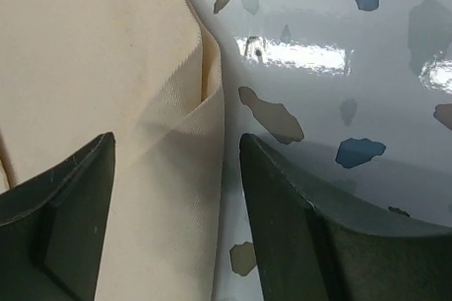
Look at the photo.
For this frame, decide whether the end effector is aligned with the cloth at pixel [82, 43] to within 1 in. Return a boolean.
false
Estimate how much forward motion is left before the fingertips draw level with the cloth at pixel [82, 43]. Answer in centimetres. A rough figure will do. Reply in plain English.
Looking down the gripper's axis, the fingertips are behind the cloth at pixel [82, 43] by 8 cm.
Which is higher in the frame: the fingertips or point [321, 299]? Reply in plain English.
In the frame, the fingertips appear higher than point [321, 299].
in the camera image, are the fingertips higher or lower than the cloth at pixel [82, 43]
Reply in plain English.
The fingertips are lower in the camera image.
